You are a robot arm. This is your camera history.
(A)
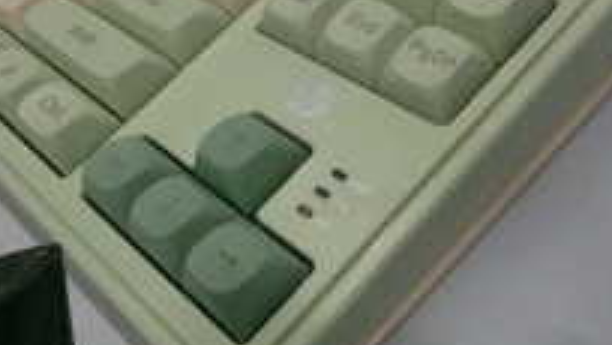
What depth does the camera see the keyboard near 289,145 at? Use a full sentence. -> Relative to the camera, the keyboard near 289,145 sits at a depth of 5.3 inches.
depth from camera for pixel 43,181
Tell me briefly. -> Pixel 43,181 lies at roughly 5.9 inches from the camera.
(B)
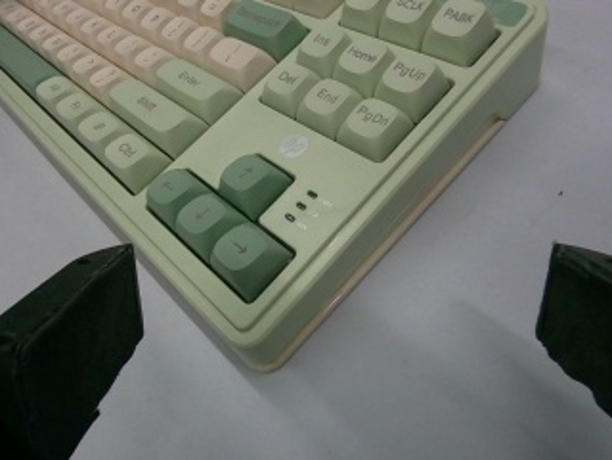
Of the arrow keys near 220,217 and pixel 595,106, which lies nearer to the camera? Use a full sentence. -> Weighing the arrow keys near 220,217 against pixel 595,106 for camera distance, the nearer is the arrow keys near 220,217.
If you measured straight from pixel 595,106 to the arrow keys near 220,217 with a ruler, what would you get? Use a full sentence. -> A straight line from pixel 595,106 to the arrow keys near 220,217 would be 5.5 inches long.
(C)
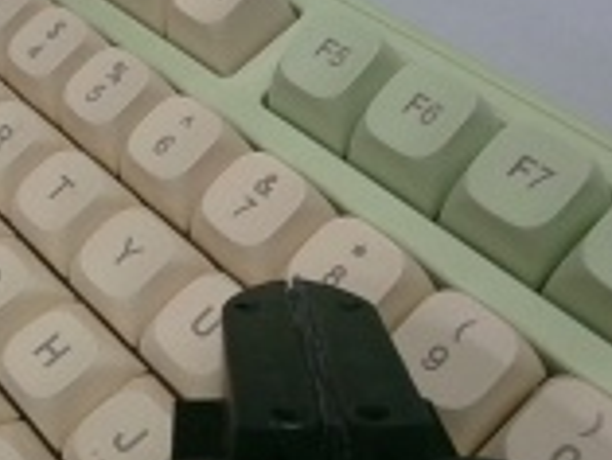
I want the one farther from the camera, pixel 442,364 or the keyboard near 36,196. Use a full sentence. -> Comparing pixel 442,364 with the keyboard near 36,196, the object at greater depth is the keyboard near 36,196.
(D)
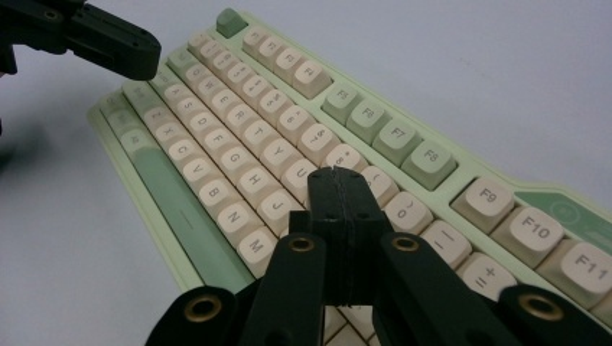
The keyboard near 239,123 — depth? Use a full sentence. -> The picture puts the keyboard near 239,123 at a depth of 7.1 inches.
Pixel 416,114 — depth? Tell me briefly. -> Pixel 416,114 sits 8.0 inches from the camera.
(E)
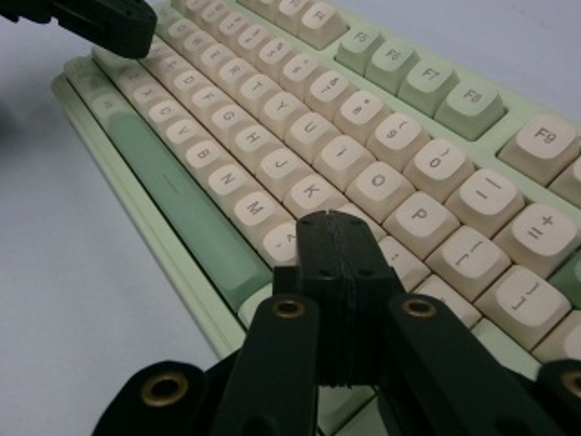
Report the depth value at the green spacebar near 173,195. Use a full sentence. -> The distance between the lens and the green spacebar near 173,195 is 6.1 inches.
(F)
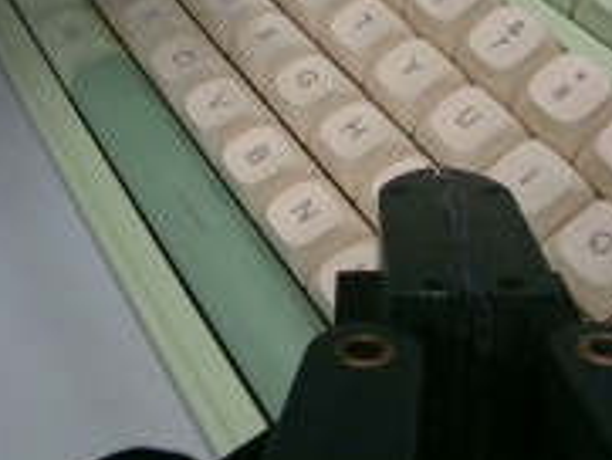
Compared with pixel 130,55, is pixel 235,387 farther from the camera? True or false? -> false
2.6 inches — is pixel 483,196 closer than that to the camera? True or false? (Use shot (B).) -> false
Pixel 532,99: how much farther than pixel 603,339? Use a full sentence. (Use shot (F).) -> From the camera, pixel 532,99 is more distant than pixel 603,339 by 3.0 inches.
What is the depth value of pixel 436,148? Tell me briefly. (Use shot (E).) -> Pixel 436,148 appears at a camera distance of 5.3 inches.
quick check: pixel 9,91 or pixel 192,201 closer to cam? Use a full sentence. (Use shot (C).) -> Of pixel 9,91 and pixel 192,201, the lower depth value goes to pixel 192,201.
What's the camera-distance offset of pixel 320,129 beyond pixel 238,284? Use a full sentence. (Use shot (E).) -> From the viewpoint, pixel 320,129 is farther than pixel 238,284 by approximately 1.0 inches.
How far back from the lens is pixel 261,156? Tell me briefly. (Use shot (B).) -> Measured from the camera, pixel 261,156 is 5.5 inches away.
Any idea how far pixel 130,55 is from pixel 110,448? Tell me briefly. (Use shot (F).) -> The distance of pixel 130,55 from pixel 110,448 is about 3.8 inches.
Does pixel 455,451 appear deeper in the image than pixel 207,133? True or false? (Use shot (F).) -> false
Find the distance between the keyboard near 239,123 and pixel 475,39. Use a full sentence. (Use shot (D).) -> The distance of the keyboard near 239,123 from pixel 475,39 is about 7.4 inches.
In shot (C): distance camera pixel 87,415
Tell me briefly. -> Pixel 87,415 appears at a camera distance of 4.6 inches.
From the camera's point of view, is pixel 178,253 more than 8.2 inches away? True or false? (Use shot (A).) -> false
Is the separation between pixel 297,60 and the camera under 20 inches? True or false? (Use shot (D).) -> true
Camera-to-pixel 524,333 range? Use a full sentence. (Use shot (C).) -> The estimated depth of pixel 524,333 from the camera is 4.6 inches.
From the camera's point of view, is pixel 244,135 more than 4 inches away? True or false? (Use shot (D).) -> true
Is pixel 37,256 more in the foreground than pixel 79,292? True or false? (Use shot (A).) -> true
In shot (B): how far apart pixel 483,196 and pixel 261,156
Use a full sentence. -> The real-world distance between pixel 483,196 and pixel 261,156 is approximately 3.0 inches.
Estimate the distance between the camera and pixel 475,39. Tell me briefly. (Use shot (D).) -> The camera is separated from pixel 475,39 by 9.2 inches.
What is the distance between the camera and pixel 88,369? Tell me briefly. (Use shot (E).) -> Pixel 88,369 appears at a camera distance of 6.1 inches.
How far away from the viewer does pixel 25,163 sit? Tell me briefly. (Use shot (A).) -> In camera coordinates, pixel 25,163 has a depth of 6.1 inches.
